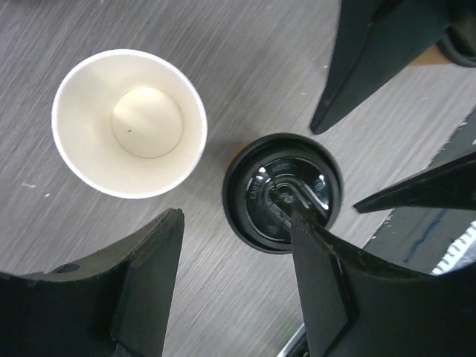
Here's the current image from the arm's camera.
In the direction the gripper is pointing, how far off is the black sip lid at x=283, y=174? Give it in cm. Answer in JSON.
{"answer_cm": 4.4}

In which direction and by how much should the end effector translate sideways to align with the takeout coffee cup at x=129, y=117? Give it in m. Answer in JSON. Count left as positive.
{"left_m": 0.088}

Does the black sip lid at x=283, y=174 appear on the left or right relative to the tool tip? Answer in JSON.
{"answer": "right"}

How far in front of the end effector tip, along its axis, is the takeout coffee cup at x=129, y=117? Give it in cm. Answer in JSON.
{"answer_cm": 11.9}

